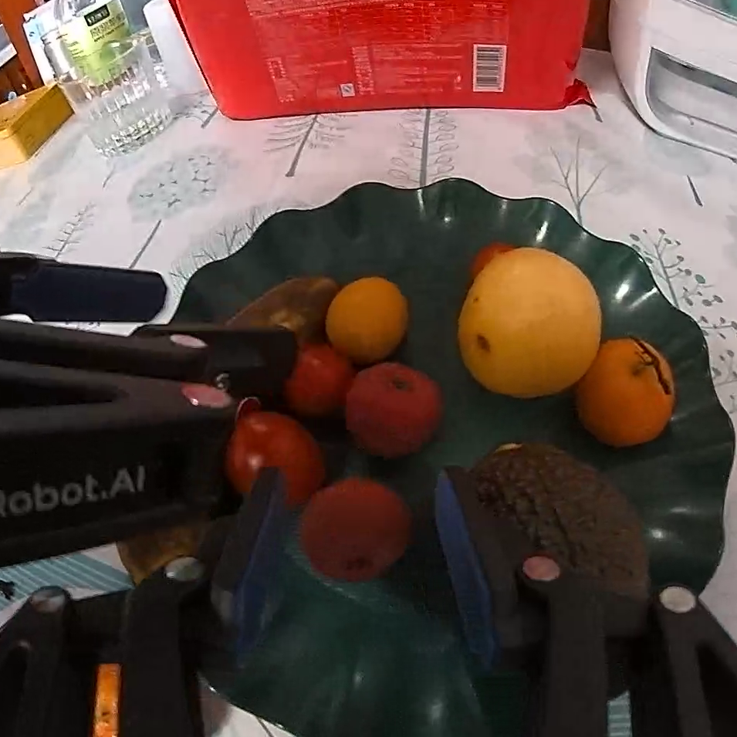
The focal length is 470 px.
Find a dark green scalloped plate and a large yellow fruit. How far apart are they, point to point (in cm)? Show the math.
Dark green scalloped plate: pixel (360, 669), depth ≈ 13.2 cm
Large yellow fruit: pixel (528, 324), depth ≈ 14.4 cm
Offset in the image plane ≈ 12.6 cm
Depth offset = 14.4 − 13.2 = 1.2 cm
Straight-line distance = √(offset in the image plane² + depth offset²) = √(12.6² + 1.2²) = 12.7 cm
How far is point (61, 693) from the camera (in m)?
0.046
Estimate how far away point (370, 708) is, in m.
0.118
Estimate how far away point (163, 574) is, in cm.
7.3
